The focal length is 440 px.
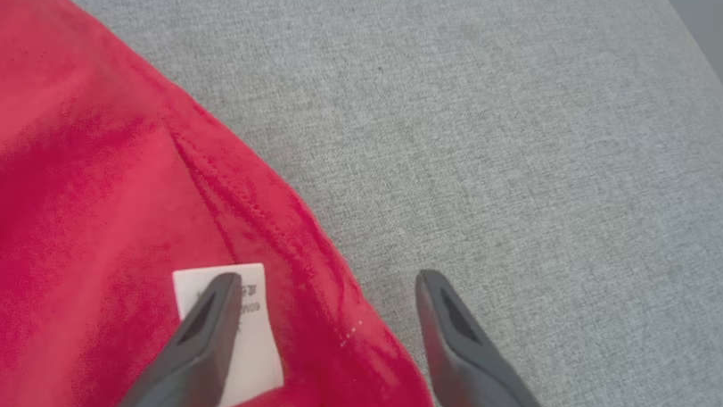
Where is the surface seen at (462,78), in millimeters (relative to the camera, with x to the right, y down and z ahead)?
(40, -48, 183)

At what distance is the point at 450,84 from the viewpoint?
180 millimetres

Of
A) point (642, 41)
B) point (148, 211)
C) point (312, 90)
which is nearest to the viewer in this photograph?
point (148, 211)

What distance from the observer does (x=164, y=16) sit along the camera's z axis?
17.0 cm

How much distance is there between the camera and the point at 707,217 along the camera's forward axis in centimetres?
18.2

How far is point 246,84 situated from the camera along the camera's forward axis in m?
0.164

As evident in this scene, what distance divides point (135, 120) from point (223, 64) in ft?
0.160

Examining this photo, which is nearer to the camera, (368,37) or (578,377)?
(578,377)

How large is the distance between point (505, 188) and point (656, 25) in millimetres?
133

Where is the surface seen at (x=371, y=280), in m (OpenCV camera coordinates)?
(0.003, 0.025, 0.142)

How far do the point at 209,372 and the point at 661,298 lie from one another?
0.163 meters

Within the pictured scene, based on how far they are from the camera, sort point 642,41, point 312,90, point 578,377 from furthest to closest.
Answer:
point 642,41
point 312,90
point 578,377

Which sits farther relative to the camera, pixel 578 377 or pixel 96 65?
pixel 578 377

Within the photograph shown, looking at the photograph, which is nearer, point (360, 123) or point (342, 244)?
point (342, 244)

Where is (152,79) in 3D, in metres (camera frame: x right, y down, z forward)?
(-0.067, -0.040, 0.146)

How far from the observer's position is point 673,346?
0.510 feet

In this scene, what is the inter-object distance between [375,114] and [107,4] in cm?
10.7

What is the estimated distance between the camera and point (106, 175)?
118mm

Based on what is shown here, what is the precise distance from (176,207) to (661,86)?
211mm

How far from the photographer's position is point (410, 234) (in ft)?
0.497

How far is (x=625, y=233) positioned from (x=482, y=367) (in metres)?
0.121

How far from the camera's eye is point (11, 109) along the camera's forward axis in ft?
0.353

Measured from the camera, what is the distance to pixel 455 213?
0.158m
